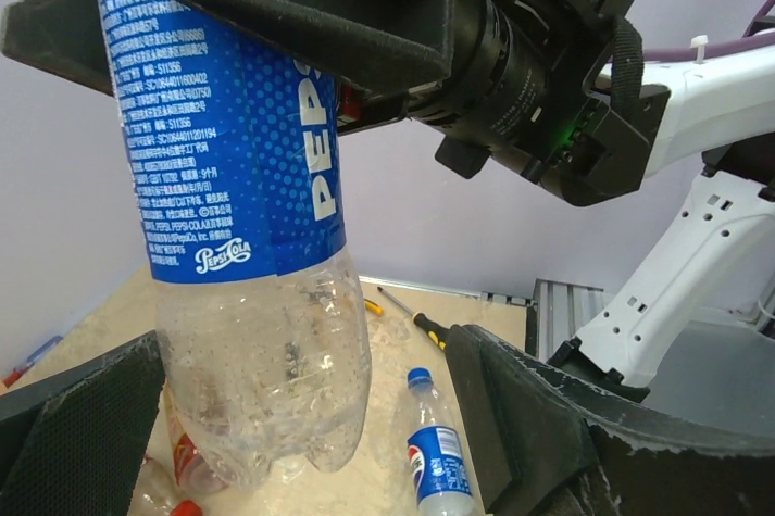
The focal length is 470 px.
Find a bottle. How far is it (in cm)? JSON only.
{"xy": [226, 108], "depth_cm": 10.0}
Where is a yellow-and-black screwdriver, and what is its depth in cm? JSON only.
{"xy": [434, 330], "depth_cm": 67.3}
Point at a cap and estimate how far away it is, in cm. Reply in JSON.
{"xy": [419, 375], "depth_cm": 58.5}
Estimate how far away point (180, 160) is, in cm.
10.2
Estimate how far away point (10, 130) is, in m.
0.657
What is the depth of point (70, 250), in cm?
77.1
